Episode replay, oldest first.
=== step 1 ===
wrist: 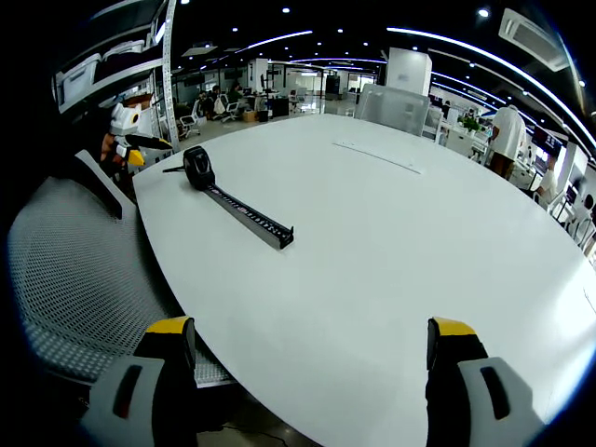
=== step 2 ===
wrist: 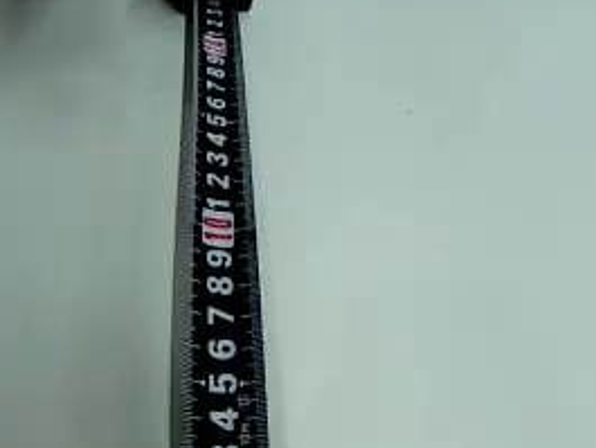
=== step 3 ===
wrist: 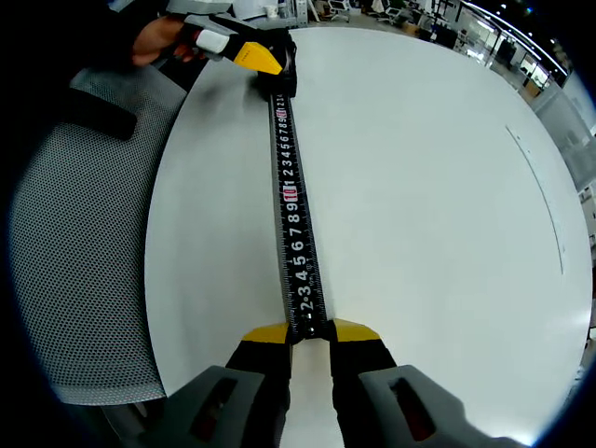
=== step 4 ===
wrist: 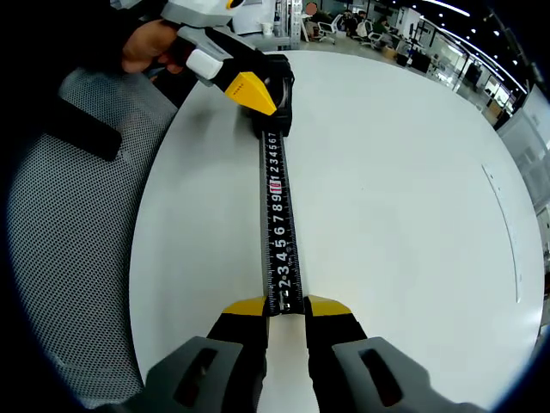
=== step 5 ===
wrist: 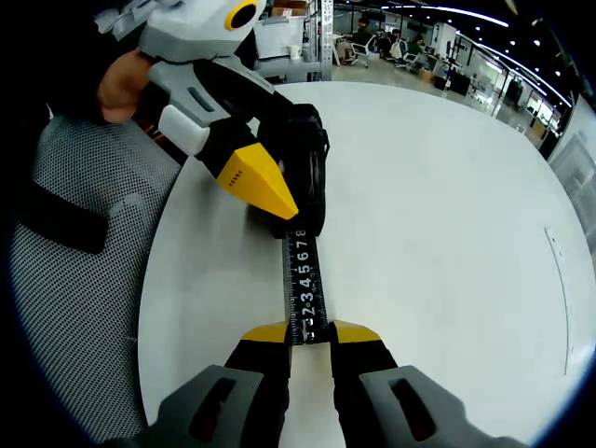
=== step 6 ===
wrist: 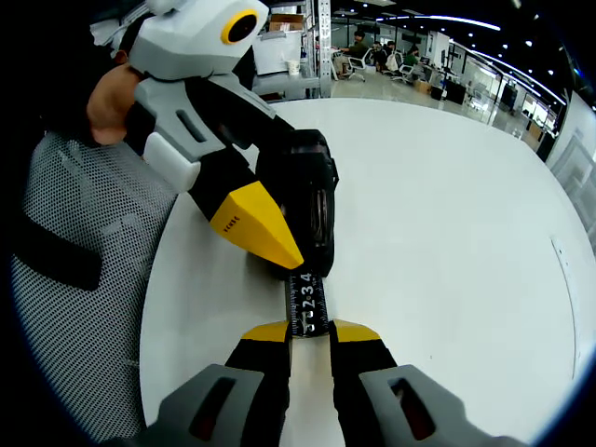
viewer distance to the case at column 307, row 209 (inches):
4.4
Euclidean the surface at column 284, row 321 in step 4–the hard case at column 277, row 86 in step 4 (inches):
8.3
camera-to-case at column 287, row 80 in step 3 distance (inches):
7.0
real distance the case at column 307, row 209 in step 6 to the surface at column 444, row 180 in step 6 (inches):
8.3
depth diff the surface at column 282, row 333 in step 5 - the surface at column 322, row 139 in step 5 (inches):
-1.2
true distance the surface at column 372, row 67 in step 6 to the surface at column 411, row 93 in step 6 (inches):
58.4
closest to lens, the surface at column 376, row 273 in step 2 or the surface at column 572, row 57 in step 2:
surface at column 376, row 273 in step 2
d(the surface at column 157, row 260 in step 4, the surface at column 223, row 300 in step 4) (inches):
3.0
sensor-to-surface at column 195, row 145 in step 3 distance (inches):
7.5
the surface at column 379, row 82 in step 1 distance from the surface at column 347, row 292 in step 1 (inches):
238.3
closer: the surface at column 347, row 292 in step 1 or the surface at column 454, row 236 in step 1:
surface at column 347, row 292 in step 1
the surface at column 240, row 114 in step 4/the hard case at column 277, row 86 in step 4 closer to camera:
hard case at column 277, row 86 in step 4
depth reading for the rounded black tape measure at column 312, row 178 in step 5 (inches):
5.0
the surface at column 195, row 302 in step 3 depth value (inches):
5.3
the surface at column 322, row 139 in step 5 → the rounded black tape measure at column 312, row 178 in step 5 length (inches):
1.1
